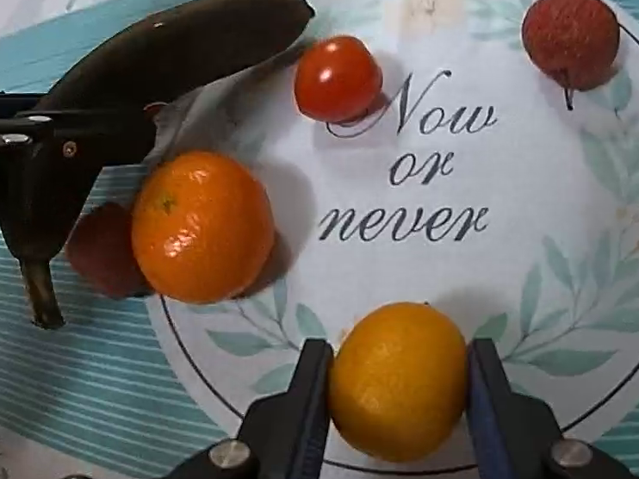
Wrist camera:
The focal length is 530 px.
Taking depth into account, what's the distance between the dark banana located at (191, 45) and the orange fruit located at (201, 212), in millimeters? 64 mm
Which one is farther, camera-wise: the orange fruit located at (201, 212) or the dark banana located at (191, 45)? the dark banana
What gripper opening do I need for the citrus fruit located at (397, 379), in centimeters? 2.8 cm
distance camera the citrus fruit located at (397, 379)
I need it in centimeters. 9.8 cm
